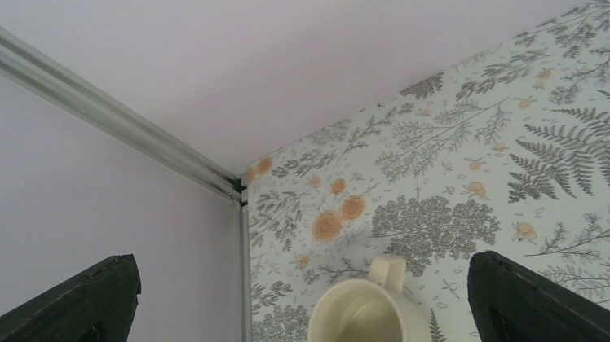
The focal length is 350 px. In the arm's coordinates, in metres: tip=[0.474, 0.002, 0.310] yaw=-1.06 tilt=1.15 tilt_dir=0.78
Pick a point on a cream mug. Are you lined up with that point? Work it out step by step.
Cream mug: pixel (365, 313)
Where the gripper would land if lowered vertically: below the image
Gap right in the image ≈ -0.097 m
Gap up in the image ≈ 0.048 m
Image right, in the arm's axes = (cos(yaw), sin(yaw)) = (cos(-1.06), sin(-1.06)) = (0.489, -0.872)
Image up, in the arm's axes = (-sin(yaw), cos(yaw)) = (0.872, 0.489)
Move = gap right × image right + gap up × image up = -0.097 × (0.489, -0.872) + 0.048 × (0.872, 0.489) = (-0.006, 0.108) m
New position = tip + move = (0.474, 0.002) + (-0.006, 0.108) = (0.468, 0.110) m
Length of the move = √((-0.006)² + 0.108²) = 0.108 m
Lined up (within 0.02 m)? 0.108 ≥ 0.02, so no
